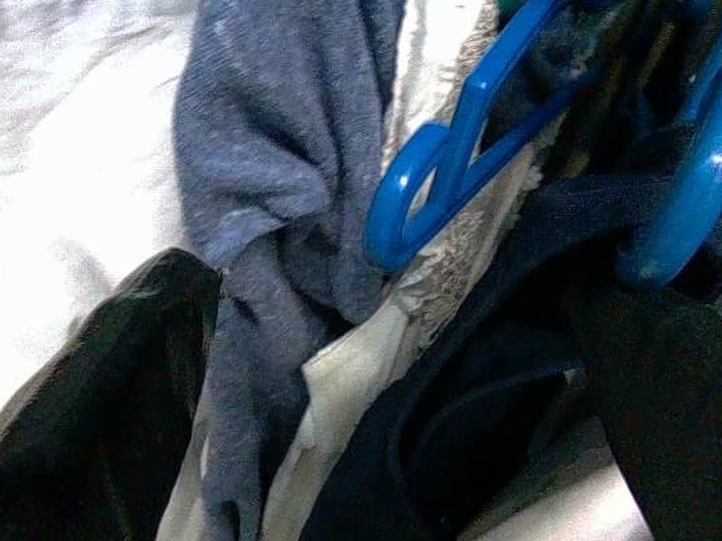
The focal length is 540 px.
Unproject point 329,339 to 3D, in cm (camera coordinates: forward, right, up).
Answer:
(20.2, -1.2, -2.5)

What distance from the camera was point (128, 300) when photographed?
0.07 meters

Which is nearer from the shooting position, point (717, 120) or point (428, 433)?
point (717, 120)

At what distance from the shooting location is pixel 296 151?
0.14 metres

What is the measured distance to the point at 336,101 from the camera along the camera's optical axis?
0.13m

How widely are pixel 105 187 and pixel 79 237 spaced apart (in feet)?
0.08

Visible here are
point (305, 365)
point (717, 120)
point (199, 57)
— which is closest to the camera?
point (717, 120)

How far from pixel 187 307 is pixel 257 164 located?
56mm

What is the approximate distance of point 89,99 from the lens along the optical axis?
221 mm

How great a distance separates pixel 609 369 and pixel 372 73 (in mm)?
85

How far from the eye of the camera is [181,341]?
0.263 ft

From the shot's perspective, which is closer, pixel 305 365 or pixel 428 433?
pixel 428 433

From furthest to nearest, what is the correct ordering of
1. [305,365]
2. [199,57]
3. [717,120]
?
[305,365], [199,57], [717,120]

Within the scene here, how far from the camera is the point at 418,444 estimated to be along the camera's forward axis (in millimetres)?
142

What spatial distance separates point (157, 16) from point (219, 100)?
0.442 ft

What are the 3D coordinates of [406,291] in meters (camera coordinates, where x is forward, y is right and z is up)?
(0.171, 0.014, -0.006)

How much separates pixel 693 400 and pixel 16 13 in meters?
0.24

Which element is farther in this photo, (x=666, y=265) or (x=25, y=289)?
(x=25, y=289)

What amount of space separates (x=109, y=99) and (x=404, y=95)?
0.15 m

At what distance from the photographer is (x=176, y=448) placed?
0.268ft

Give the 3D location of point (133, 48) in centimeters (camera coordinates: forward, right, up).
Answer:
(22.4, -9.6, 9.4)

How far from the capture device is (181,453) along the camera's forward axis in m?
0.09

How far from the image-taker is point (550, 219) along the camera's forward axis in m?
0.09
